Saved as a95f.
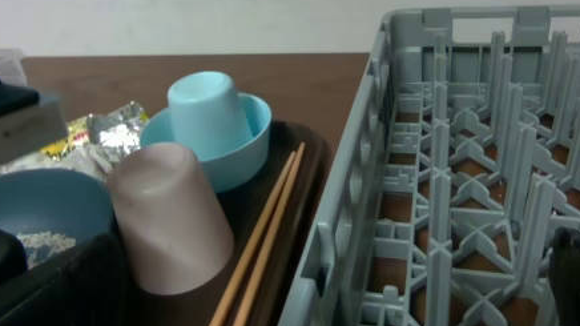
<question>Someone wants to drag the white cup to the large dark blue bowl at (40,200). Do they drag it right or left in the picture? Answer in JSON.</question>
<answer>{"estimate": "left"}</answer>
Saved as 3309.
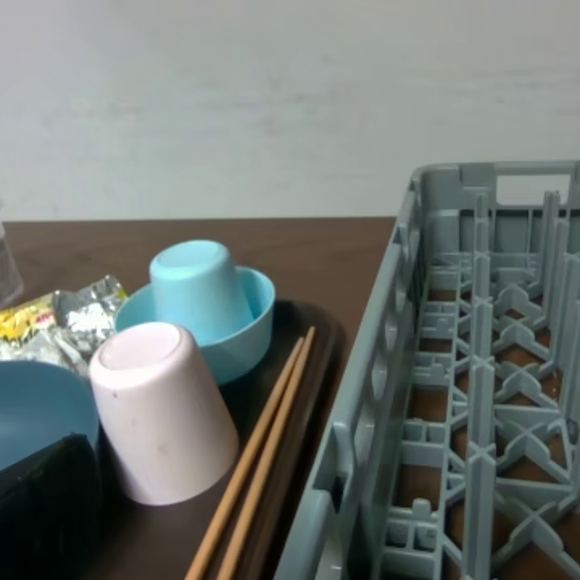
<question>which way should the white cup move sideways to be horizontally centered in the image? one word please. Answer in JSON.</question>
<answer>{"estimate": "right"}</answer>
